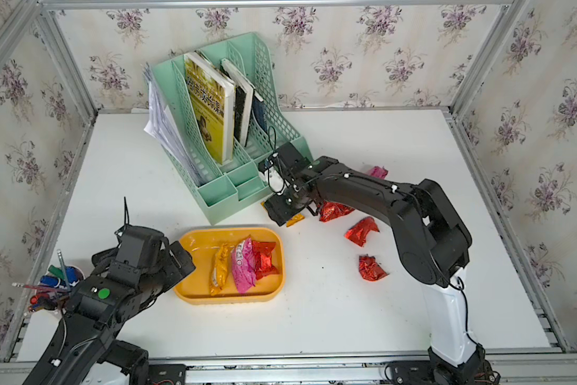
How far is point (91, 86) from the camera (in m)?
1.194
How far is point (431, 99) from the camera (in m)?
1.276
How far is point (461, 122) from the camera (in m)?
1.280
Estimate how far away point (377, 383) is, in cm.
76.1
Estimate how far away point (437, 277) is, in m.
0.534
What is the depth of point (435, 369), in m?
0.669
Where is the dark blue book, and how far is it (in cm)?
(260, 115), 105.8 cm
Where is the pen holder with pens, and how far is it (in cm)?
(60, 278), 78.2 cm
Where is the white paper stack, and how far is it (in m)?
(159, 124), 0.796 m
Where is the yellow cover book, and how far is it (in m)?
(213, 94), 0.946 m
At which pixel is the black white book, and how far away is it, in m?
(243, 89), 0.982 m
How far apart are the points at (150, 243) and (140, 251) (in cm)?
2.4
